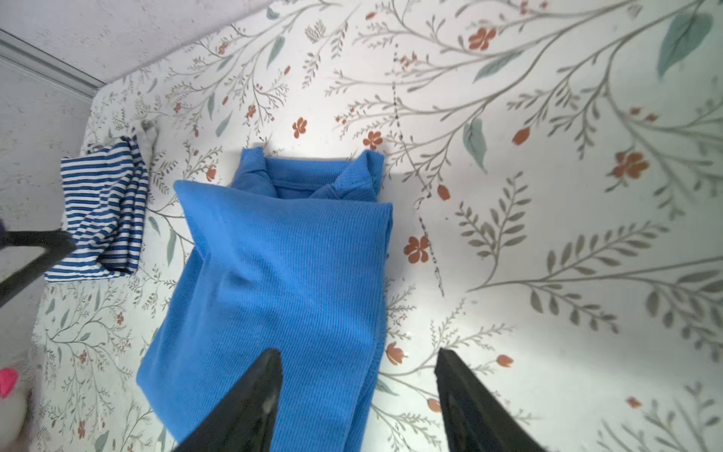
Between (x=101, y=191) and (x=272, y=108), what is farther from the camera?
(x=101, y=191)

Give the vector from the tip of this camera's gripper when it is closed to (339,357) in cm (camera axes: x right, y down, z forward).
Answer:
(-1.0, 2.0, 4.4)

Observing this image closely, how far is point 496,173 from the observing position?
0.476 feet

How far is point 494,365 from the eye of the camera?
5.13 inches

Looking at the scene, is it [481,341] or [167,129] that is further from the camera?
[167,129]

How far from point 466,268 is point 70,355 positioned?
506 millimetres

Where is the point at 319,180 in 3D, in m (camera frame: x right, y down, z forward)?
(-0.031, -0.029, 0.196)

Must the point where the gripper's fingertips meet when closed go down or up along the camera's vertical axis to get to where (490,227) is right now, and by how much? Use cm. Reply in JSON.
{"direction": "up", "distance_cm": 4.7}

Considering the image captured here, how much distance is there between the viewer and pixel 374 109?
0.189m

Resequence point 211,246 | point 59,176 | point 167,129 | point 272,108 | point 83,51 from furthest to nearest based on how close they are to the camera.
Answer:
point 59,176
point 83,51
point 167,129
point 272,108
point 211,246

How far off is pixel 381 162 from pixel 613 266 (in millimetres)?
130

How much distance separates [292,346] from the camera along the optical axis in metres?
0.148

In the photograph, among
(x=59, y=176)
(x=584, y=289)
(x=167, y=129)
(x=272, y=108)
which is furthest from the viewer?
(x=59, y=176)

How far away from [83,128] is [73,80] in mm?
84

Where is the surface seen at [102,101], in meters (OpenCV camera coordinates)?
(-0.448, -0.194, 0.440)

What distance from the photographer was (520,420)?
0.122 metres

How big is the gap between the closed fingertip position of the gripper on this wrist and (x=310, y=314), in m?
0.065

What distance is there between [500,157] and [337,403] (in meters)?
0.155

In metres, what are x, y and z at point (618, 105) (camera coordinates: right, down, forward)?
(0.129, -0.053, 0.126)

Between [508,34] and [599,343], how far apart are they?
16.6 centimetres

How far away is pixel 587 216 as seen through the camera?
0.124 meters

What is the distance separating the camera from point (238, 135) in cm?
25.5

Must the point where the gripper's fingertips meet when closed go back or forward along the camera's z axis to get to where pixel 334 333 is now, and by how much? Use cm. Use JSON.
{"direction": "forward", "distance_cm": 4.9}

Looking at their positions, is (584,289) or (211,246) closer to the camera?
(584,289)

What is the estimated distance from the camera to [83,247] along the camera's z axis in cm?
28.0

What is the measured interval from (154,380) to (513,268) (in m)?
0.242

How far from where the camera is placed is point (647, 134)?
11.9 cm
